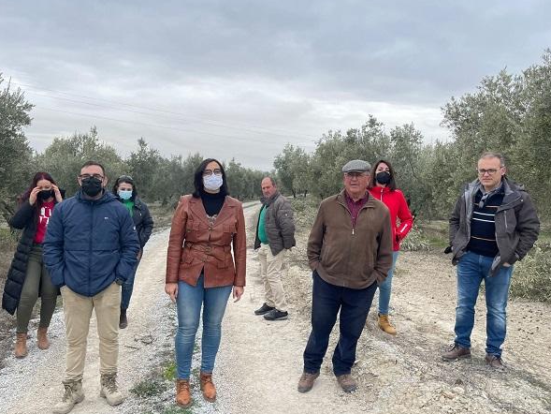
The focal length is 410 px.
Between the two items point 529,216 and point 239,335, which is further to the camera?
point 239,335

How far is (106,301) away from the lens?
152 inches

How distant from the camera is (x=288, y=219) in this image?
659 centimetres

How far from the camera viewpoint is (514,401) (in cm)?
393

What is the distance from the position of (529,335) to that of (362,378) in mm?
3463

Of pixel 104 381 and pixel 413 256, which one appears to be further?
pixel 413 256

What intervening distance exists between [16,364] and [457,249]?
536 centimetres

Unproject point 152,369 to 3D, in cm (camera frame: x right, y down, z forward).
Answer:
(-142, 188, 468)

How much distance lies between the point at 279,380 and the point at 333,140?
25676 mm

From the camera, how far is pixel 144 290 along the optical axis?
8.60 metres

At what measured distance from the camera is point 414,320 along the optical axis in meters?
6.74

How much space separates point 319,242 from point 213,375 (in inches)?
76.7

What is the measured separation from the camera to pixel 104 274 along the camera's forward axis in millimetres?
3784

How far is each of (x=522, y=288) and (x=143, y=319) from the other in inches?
305

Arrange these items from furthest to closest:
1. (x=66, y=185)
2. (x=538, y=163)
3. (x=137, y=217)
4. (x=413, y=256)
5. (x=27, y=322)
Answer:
(x=66, y=185), (x=413, y=256), (x=538, y=163), (x=137, y=217), (x=27, y=322)

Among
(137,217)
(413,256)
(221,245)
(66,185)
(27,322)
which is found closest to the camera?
(221,245)

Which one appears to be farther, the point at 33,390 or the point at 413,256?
the point at 413,256

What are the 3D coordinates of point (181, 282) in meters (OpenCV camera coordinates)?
(-0.89, 0.71, 3.82)

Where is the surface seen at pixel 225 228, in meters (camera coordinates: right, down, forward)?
(-0.47, 0.20, 3.87)

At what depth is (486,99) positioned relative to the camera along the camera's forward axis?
50.0ft

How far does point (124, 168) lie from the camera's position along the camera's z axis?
113 ft

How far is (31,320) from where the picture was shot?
633cm

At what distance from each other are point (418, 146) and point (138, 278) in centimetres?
1728
